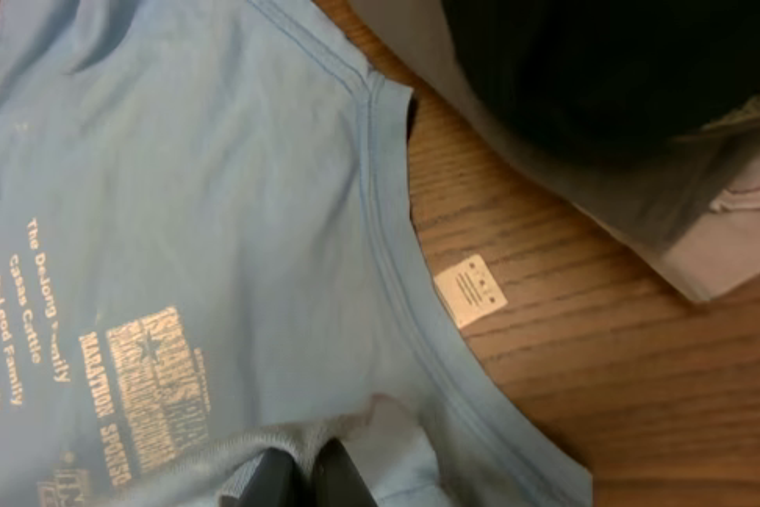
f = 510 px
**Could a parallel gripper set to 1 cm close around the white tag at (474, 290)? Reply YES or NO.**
NO

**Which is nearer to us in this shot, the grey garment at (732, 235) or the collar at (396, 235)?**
The grey garment

